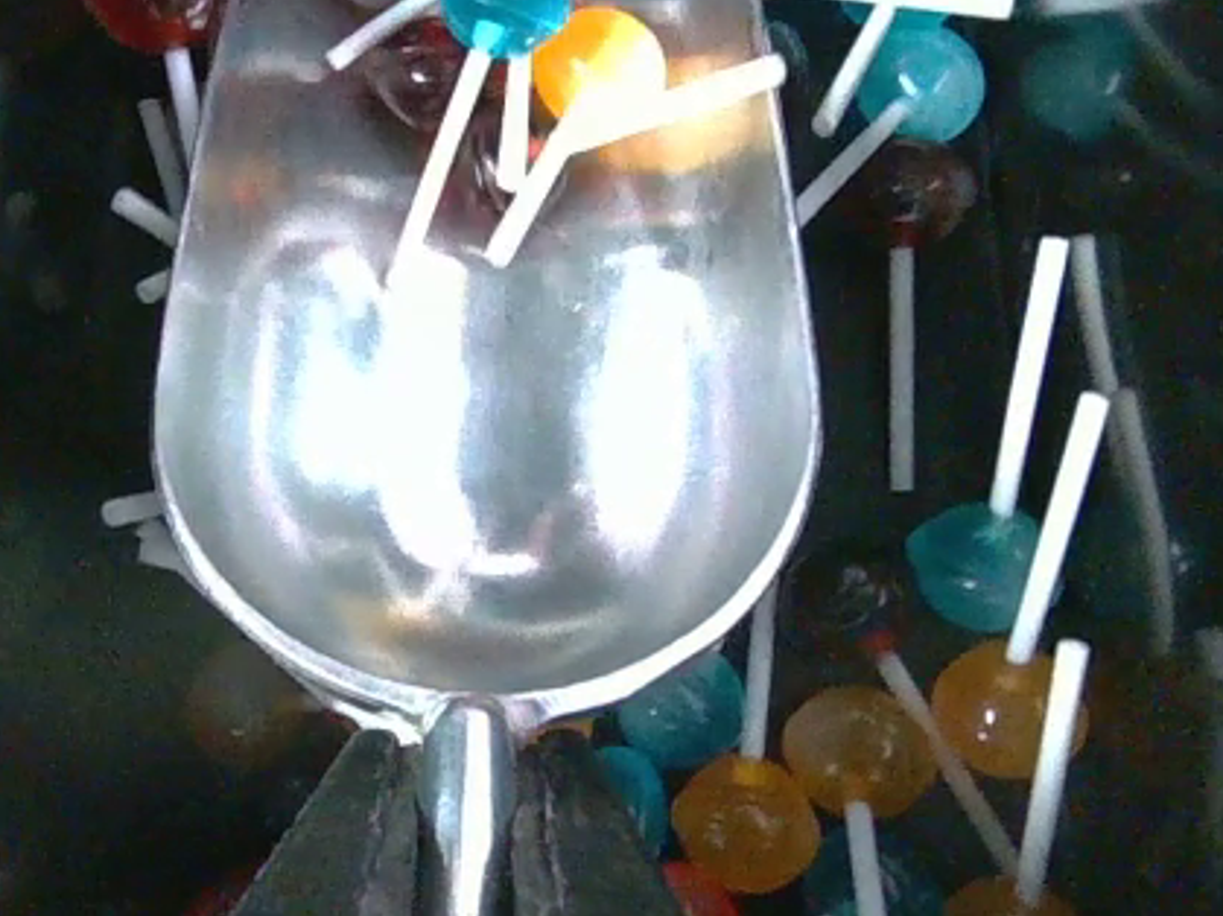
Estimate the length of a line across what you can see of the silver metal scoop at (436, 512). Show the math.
Actual size ~ 5.1 cm
Edge pixels: (159, 461), (770, 575)
Size in pixels = sqrt((770 - 159)**2 + (575 - 461)**2) = 622 px
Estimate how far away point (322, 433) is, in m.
0.108
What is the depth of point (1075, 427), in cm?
12.8
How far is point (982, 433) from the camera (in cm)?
13.4
